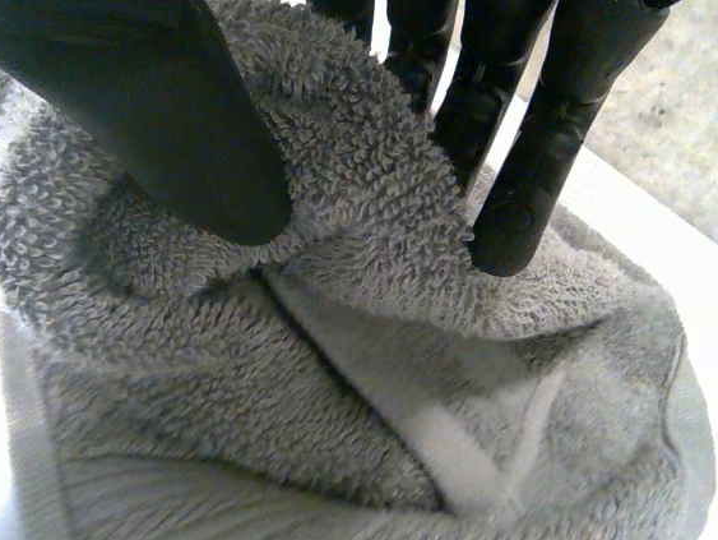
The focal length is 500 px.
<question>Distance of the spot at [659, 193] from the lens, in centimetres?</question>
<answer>About 58.1 cm</answer>
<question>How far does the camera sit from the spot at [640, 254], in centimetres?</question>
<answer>About 48.6 cm</answer>
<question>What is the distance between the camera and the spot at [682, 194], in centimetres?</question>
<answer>About 56.9 cm</answer>
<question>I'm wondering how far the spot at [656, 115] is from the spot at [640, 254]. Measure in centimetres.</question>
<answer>About 18.6 cm</answer>
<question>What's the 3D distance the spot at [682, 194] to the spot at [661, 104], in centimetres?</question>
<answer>About 10.4 cm</answer>
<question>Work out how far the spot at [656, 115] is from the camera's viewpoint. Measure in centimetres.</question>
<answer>About 56.2 cm</answer>
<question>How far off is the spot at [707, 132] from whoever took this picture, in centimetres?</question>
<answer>About 54.0 cm</answer>
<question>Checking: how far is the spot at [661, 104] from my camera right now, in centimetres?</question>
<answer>About 55.6 cm</answer>
